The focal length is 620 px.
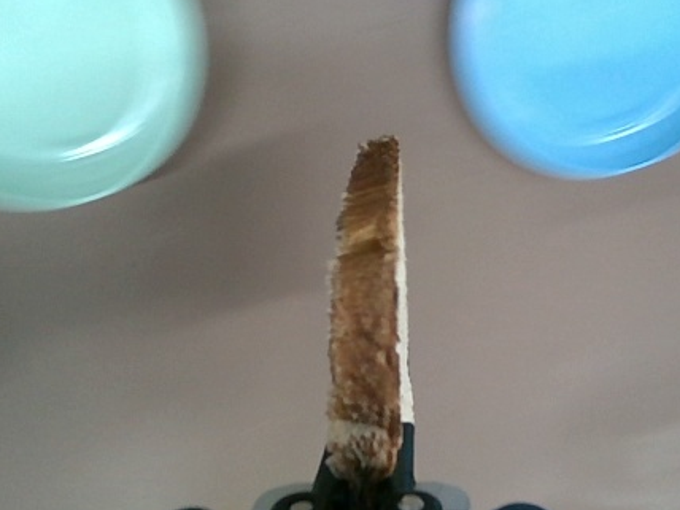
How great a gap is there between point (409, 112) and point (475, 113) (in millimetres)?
46

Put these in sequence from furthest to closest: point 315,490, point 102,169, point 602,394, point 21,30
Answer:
1. point 602,394
2. point 102,169
3. point 21,30
4. point 315,490

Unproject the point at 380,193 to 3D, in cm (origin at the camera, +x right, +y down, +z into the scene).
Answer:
(1.0, -1.5, 15.1)

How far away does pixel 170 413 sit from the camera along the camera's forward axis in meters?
0.513

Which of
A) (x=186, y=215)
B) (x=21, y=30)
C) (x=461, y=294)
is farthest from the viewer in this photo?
(x=461, y=294)

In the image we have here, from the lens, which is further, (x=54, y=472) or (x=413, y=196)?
(x=54, y=472)

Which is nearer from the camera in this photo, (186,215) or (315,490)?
(315,490)

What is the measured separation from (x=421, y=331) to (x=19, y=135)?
0.306 m

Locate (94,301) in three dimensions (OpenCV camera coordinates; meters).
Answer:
(-0.173, 0.032, 0.461)

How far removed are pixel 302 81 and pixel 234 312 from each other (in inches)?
7.07

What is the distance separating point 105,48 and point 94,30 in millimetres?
11

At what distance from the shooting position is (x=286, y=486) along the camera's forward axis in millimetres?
557

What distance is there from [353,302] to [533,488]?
529mm

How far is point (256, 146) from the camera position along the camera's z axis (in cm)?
41.3

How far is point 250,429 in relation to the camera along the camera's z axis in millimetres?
525

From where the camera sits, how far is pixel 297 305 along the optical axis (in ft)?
1.549

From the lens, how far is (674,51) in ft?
1.257

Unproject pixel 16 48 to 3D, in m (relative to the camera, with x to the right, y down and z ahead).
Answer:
(-0.185, -0.120, 0.372)

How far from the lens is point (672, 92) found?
0.394 m

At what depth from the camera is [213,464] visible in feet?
1.773

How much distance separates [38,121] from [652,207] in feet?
1.397

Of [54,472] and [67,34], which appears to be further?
[54,472]

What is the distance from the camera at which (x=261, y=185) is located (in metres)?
0.425
